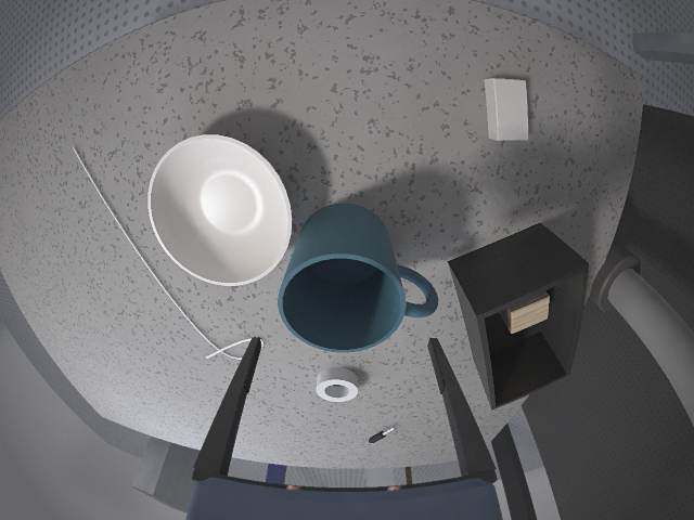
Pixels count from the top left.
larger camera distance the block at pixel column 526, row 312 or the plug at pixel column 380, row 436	the plug
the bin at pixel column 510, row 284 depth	20 centimetres
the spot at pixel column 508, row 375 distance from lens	29 centimetres
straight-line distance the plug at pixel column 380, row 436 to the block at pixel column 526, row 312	34 centimetres
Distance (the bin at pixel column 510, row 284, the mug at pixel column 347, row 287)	14 centimetres
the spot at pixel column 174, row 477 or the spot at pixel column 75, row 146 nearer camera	the spot at pixel column 75, row 146
